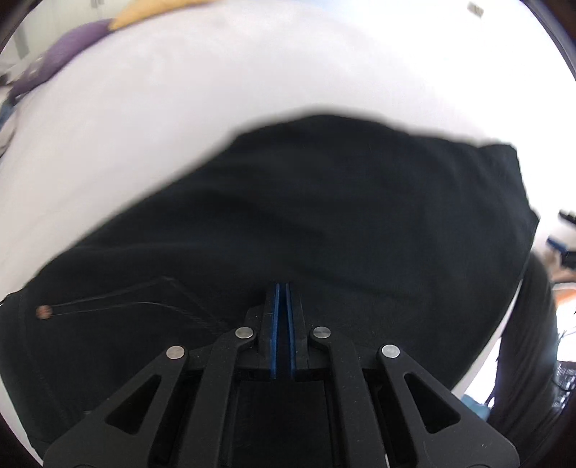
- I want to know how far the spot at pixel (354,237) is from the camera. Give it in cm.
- 13.6 cm
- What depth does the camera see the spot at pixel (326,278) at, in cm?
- 12.9 cm
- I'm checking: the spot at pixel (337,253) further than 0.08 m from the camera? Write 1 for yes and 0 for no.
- 1
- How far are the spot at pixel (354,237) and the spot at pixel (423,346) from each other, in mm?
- 90 mm
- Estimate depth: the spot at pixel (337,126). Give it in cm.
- 17.1 cm
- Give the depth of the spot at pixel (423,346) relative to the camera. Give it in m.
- 0.113 m
